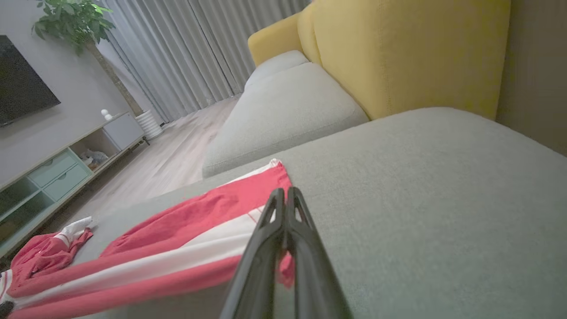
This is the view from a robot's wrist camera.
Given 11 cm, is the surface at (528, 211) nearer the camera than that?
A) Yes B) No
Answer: B) No
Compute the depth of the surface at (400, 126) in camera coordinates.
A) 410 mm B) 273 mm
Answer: A) 410 mm
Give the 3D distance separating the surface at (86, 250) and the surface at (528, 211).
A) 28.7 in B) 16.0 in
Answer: A) 28.7 in
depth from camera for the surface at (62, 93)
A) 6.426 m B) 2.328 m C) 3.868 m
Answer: B) 2.328 m
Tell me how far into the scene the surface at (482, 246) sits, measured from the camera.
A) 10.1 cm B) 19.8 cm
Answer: B) 19.8 cm
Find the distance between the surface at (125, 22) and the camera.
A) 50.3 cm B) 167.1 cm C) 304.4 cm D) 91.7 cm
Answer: C) 304.4 cm
